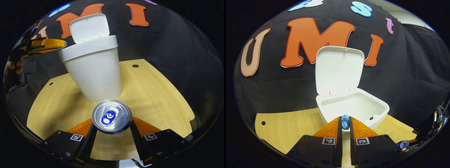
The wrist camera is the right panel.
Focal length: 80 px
depth margin the open bin seen at (352,109) over the crumpled paper seen at (345,121): 26.2 centimetres
the spot at pixel (317,31) camera depth: 28.6 centimetres
the spot at pixel (302,122) camera range: 43.9 centimetres
the spot at pixel (294,81) distance to camera: 39.0 centimetres
the spot at pixel (381,42) camera range: 48.5 centimetres
viewer distance to the spot at pixel (327,78): 27.8 centimetres
